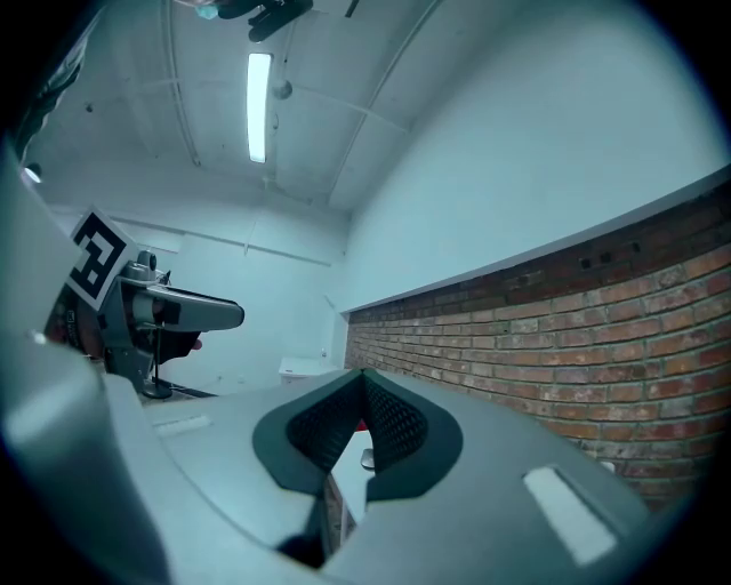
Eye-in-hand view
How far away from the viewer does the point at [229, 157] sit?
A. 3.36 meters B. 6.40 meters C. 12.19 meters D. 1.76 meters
D. 1.76 meters
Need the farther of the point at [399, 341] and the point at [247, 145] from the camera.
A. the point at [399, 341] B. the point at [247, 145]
B. the point at [247, 145]
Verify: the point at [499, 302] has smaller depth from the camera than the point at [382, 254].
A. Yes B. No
A. Yes
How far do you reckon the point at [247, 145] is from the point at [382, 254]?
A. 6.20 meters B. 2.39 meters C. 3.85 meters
B. 2.39 meters
